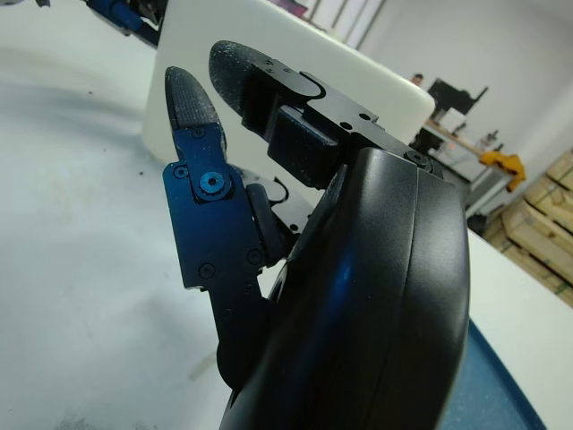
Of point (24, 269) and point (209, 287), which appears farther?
point (24, 269)

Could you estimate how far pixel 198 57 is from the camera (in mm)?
230

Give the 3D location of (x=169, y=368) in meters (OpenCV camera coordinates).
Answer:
(-0.060, 0.086, 0.147)

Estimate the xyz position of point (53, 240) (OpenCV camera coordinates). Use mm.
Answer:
(-146, 19, 173)

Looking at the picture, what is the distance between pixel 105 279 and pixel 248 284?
143 millimetres

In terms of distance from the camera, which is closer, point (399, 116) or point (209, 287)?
point (209, 287)

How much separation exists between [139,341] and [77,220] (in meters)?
0.101

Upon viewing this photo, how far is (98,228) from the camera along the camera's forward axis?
0.193m

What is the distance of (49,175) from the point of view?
21.0 cm

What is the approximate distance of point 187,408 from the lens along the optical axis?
0.137 meters

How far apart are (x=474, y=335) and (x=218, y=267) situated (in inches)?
12.18

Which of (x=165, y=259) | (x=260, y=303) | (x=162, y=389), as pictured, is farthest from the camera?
(x=165, y=259)

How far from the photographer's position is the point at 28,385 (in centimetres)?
11.7

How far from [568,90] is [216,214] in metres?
3.539

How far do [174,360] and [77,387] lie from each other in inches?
1.77

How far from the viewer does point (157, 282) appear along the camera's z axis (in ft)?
0.594

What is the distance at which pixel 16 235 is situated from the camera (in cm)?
16.5

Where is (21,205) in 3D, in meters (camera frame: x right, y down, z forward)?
(-0.175, -0.004, 0.181)

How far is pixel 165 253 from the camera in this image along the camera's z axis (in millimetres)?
200

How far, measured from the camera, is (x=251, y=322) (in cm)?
6.9

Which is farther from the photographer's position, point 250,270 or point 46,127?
point 46,127

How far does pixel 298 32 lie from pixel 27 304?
24.5 cm

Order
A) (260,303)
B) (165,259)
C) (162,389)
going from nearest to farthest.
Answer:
(260,303) → (162,389) → (165,259)
